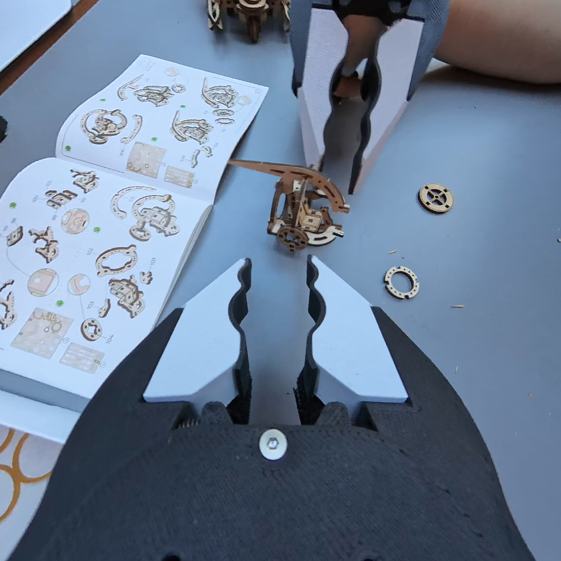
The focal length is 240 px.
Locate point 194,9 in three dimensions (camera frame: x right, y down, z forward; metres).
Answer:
(-0.102, -0.320, 0.278)

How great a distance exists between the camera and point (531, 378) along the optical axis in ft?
0.531

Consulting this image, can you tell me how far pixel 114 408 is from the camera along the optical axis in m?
0.061

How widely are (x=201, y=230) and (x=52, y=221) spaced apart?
104 millimetres

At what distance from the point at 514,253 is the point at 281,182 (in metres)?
0.202

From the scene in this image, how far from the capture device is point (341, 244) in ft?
0.616

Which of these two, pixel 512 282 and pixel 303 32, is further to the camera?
pixel 512 282

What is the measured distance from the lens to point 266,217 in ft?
0.630

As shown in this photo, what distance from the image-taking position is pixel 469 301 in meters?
0.178

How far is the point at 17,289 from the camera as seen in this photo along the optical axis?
0.521 ft

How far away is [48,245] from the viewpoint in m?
0.167

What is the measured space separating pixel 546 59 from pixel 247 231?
0.357 meters

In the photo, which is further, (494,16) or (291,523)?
(494,16)

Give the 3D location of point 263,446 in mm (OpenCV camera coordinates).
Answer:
(-4, 36, 51)

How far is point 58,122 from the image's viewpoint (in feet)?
0.693

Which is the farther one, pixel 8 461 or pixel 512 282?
pixel 512 282

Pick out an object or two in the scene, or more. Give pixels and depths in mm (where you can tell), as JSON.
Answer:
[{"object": "open instruction booklet", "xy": [121, 212], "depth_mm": 175}, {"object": "loose spoked wheel", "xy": [436, 198], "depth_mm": 204}, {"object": "notched ring", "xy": [401, 282]}, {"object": "grey table", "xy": [455, 364], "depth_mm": 162}]

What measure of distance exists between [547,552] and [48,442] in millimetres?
287
